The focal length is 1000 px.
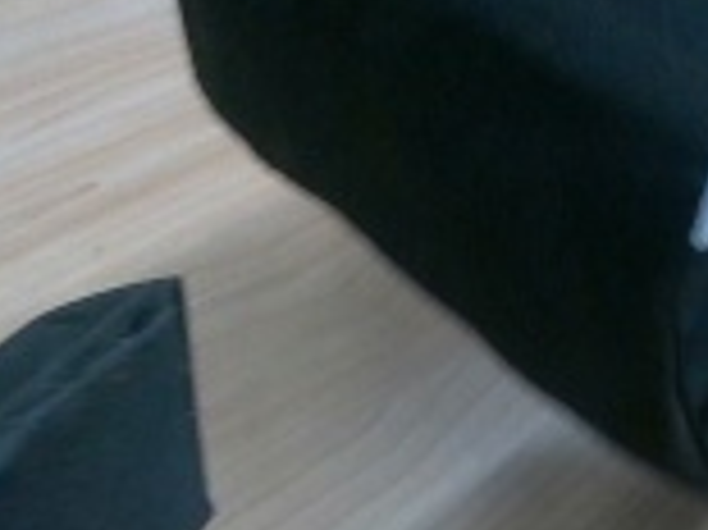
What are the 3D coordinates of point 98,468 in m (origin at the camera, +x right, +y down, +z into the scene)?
(-0.019, 0.015, 0.080)

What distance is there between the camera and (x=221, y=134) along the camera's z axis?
39.2 cm

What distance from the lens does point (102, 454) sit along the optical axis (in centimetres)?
8.1

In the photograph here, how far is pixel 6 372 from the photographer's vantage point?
0.08 meters

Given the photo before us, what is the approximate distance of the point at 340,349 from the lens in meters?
0.29

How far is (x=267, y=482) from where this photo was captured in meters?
0.26

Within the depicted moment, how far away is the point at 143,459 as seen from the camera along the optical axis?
0.284ft

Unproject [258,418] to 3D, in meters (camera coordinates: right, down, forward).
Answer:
(-0.024, 0.042, 0.279)

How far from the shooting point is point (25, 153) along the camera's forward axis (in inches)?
15.53

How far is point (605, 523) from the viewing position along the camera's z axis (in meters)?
0.24

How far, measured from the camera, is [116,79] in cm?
43.1
